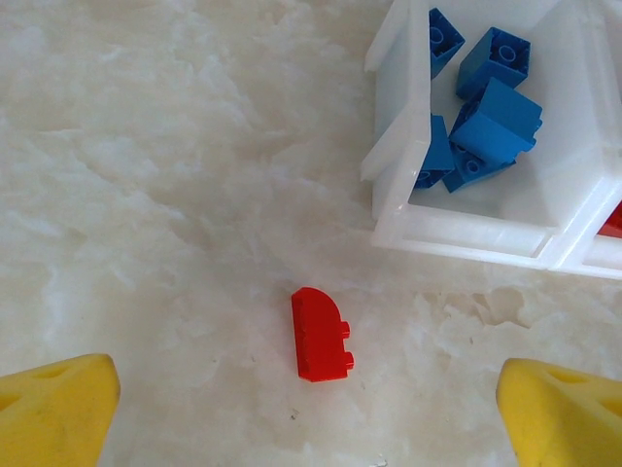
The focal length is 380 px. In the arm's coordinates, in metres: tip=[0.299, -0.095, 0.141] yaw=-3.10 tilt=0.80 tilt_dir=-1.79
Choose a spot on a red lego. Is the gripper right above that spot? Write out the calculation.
Red lego: pixel (321, 331)
Going straight down, the gripper lands at: (247, 367)
Error right in the image ≈ 0.034 m
Error up in the image ≈ 0.018 m
Image right, in the arm's axes = (cos(yaw), sin(yaw)) = (cos(-3.10), sin(-3.10)) = (-0.999, -0.042)
Image up, in the arm's axes = (-sin(yaw), cos(yaw)) = (0.042, -0.999)
Move = error right × image right + error up × image up = 0.034 × (-0.999, -0.042) + 0.018 × (0.042, -0.999) = (-0.033, -0.019) m
Target = tip + move = (0.299, -0.095) + (-0.033, -0.019) = (0.266, -0.114) m
Distance to move = √((-0.033)² + (-0.019)²) = 0.038 m
Lined up (within 0.02 m)? 0.038 ≥ 0.02, so no
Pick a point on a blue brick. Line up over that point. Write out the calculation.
Blue brick: pixel (498, 124)
Going straight down, the gripper lands at: (247, 367)
Error right in the image ≈ 0.135 m
Error up in the image ≈ 0.138 m
Image right, in the arm's axes = (cos(yaw), sin(yaw)) = (cos(-3.10), sin(-3.10)) = (-0.999, -0.042)
Image up, in the arm's axes = (-sin(yaw), cos(yaw)) = (0.042, -0.999)
Move = error right × image right + error up × image up = 0.135 × (-0.999, -0.042) + 0.138 × (0.042, -0.999) = (-0.129, -0.144) m
Target = tip + move = (0.299, -0.095) + (-0.129, -0.144) = (0.170, -0.239) m
Distance to move = √((-0.129)² + (-0.144)²) = 0.193 m
Already lined up (within 0.02 m)? 0.193 ≥ 0.02, so no
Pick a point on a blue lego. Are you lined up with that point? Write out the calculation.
Blue lego: pixel (500, 55)
Going straight down, the gripper lands at: (247, 367)
Error right in the image ≈ 0.158 m
Error up in the image ≈ 0.205 m
Image right, in the arm's axes = (cos(yaw), sin(yaw)) = (cos(-3.10), sin(-3.10)) = (-0.999, -0.042)
Image up, in the arm's axes = (-sin(yaw), cos(yaw)) = (0.042, -0.999)
Move = error right × image right + error up × image up = 0.158 × (-0.999, -0.042) + 0.205 × (0.042, -0.999) = (-0.149, -0.211) m
Target = tip + move = (0.299, -0.095) + (-0.149, -0.211) = (0.150, -0.306) m
Distance to move = √((-0.149)² + (-0.211)²) = 0.258 m
Lined up (within 0.02 m)? 0.258 ≥ 0.02, so no
